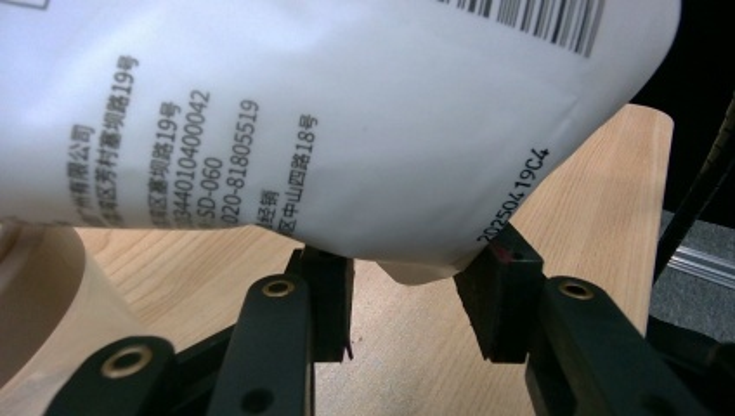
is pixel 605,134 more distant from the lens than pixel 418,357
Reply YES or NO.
YES.

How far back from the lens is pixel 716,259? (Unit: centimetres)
101.0 cm.

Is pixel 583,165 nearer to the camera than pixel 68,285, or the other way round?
Pixel 68,285.

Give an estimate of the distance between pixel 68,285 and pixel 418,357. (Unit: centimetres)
12.0 cm.

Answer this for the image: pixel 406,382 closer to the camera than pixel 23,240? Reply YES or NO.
NO.

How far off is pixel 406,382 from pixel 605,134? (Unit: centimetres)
24.8 cm.

